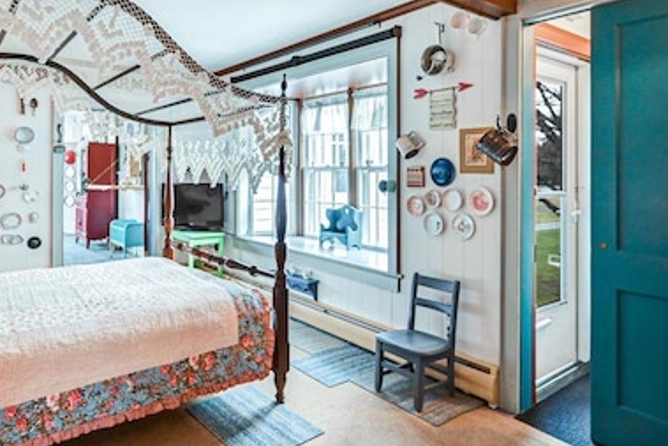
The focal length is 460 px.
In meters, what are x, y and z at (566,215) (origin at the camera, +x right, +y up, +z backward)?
(1.68, 0.07, -3.57)

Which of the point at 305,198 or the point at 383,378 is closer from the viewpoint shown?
the point at 383,378

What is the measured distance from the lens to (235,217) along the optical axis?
202 inches

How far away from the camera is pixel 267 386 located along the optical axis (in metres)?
2.95

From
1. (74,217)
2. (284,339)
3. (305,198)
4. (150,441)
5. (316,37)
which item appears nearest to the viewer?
(150,441)

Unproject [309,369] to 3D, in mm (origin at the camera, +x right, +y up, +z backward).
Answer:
(-194, -1005, -3245)

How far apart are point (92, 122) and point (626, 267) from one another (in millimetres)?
3172

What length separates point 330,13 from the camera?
10.9 ft

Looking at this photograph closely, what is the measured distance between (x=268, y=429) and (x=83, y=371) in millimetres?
1009

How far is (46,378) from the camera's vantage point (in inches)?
73.4

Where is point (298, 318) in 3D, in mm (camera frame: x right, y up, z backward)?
(-356, -869, -4299)

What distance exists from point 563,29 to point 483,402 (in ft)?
8.11

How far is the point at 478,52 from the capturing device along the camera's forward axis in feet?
9.18

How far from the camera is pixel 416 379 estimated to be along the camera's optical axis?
8.90 feet

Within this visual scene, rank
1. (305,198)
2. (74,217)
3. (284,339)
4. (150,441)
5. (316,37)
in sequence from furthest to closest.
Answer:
(74,217), (305,198), (316,37), (284,339), (150,441)

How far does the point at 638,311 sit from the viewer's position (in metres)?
2.42

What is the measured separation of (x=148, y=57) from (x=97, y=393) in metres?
1.57

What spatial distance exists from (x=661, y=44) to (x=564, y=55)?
1.13m

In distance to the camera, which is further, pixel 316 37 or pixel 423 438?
pixel 316 37

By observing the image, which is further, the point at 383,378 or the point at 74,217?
the point at 74,217

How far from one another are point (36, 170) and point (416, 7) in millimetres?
4204

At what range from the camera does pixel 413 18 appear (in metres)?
3.14

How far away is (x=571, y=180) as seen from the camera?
3544 mm
